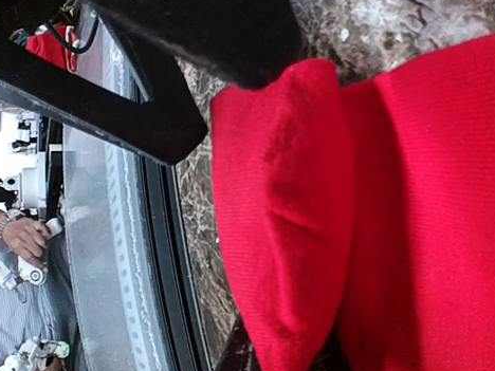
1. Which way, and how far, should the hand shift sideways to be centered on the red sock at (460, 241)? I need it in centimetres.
Maybe 3.2cm right.
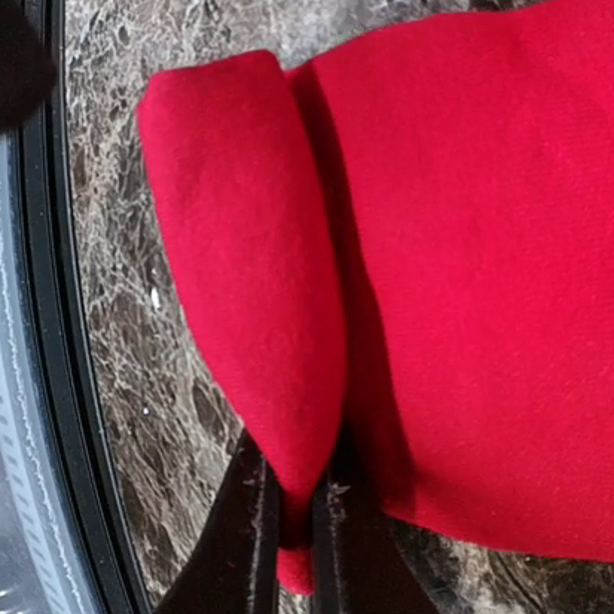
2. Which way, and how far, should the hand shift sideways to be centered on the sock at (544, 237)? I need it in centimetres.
Maybe 2.9cm right.
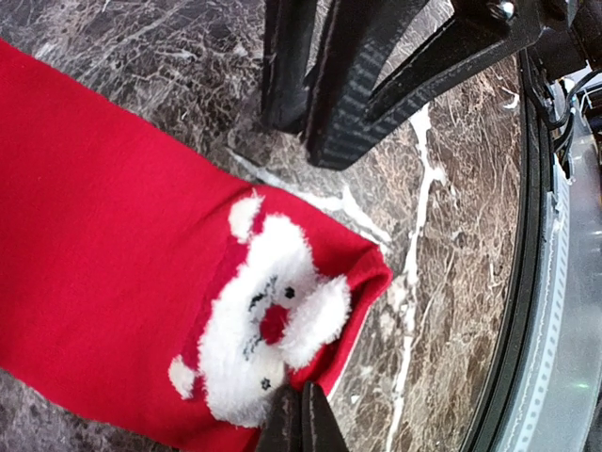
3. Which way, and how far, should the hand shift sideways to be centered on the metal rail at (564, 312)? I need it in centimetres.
Maybe 25.6cm right.
